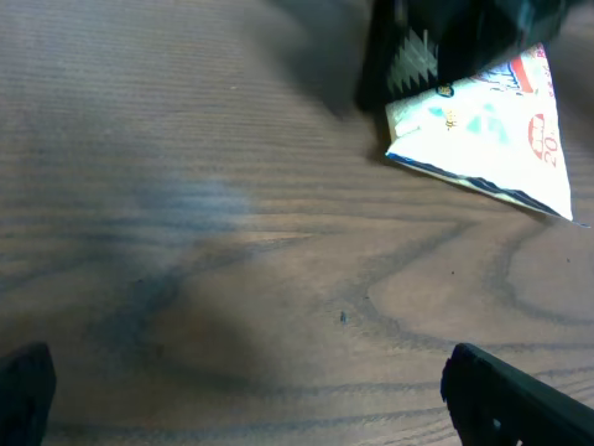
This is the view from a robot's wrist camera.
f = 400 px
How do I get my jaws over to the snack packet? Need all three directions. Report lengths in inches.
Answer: right: 5.8 inches, up: 0.5 inches, forward: 7.3 inches
